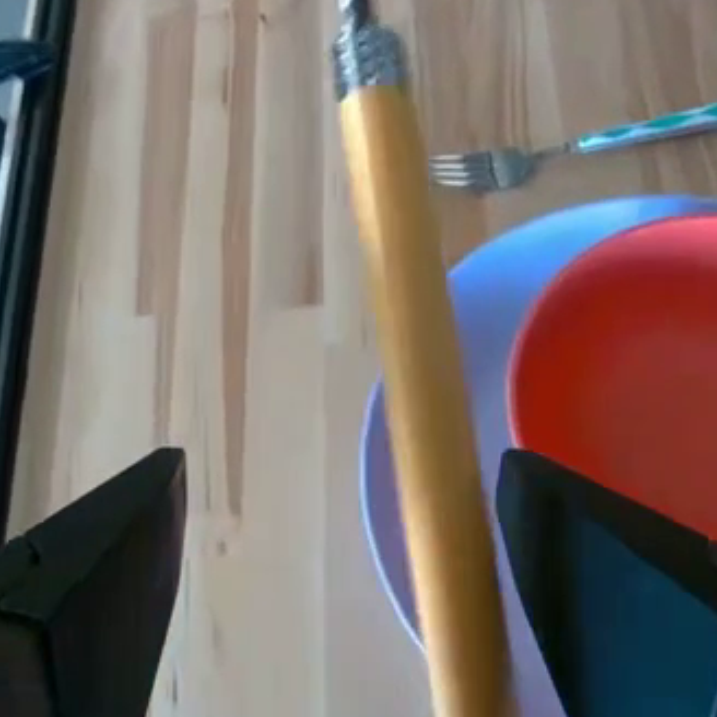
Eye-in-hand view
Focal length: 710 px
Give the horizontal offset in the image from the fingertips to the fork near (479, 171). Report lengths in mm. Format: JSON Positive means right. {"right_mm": 93}
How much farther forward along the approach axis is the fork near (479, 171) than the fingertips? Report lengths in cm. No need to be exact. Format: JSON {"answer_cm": 31}
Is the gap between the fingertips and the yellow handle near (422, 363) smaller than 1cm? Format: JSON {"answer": false}
